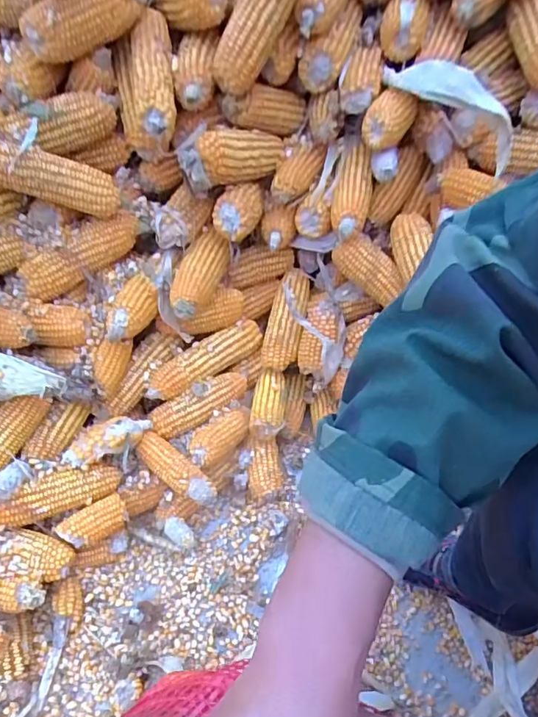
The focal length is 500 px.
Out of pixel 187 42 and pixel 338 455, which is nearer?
pixel 338 455

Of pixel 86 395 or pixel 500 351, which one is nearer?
pixel 500 351

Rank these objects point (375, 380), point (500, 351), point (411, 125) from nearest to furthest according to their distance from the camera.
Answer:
point (500, 351) → point (375, 380) → point (411, 125)

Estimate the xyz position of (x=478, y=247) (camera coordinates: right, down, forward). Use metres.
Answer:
(0.096, -0.044, 0.251)

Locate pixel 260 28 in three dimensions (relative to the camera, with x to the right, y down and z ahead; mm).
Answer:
(-7, -288, 581)

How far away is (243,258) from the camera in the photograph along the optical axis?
2.410ft

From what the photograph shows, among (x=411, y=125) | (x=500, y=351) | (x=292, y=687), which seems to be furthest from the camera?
(x=411, y=125)

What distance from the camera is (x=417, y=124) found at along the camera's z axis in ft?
2.203

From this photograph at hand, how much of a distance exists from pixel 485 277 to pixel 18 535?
545 millimetres

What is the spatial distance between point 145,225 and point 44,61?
0.164 m

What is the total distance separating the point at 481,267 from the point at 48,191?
1.641 ft

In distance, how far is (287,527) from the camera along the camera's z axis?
2.140 feet

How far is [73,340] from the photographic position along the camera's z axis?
64.7 centimetres

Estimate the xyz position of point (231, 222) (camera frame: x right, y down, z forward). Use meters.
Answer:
(-0.043, -0.141, 0.660)

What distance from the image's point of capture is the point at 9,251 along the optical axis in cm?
62.8

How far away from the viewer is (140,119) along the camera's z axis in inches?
23.57

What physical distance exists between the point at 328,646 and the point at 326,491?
0.072m

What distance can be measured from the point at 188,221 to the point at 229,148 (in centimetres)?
8.9

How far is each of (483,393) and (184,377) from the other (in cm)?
49.6

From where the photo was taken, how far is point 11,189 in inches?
23.72

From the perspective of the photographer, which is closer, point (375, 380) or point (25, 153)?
point (375, 380)

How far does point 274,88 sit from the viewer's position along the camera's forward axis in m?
0.655

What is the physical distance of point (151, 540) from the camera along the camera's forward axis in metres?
0.630
